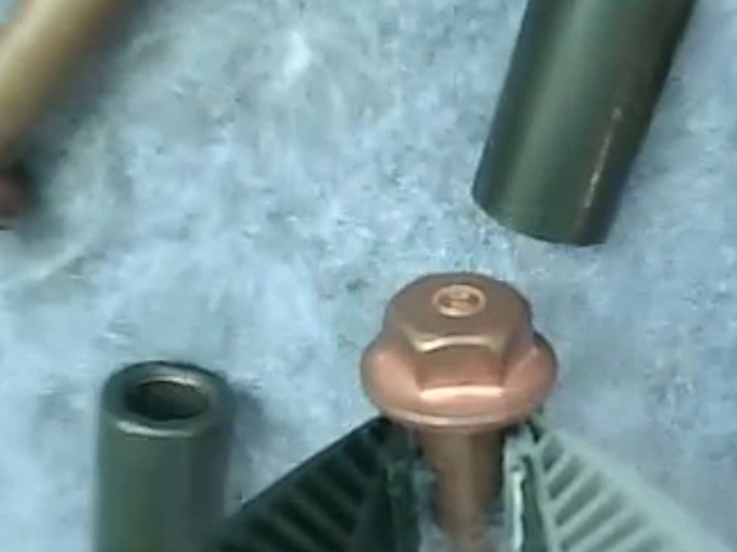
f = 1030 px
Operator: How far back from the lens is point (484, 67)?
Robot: approximately 12.2 centimeters
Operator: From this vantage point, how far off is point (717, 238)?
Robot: approximately 12.7 centimeters
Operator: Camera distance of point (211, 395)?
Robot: approximately 14.2 centimeters
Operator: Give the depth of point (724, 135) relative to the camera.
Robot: approximately 12.1 centimeters
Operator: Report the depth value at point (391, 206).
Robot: approximately 13.2 centimeters
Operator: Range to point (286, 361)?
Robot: approximately 14.5 centimeters
